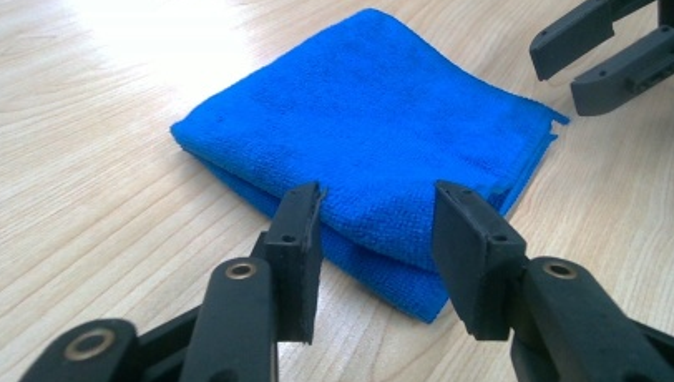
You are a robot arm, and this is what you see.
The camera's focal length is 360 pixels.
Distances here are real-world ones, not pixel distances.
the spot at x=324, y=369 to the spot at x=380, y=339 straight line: 0.024 meters
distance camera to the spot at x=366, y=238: 0.133 meters
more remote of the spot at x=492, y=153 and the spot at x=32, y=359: the spot at x=492, y=153
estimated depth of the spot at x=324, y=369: 0.130 meters
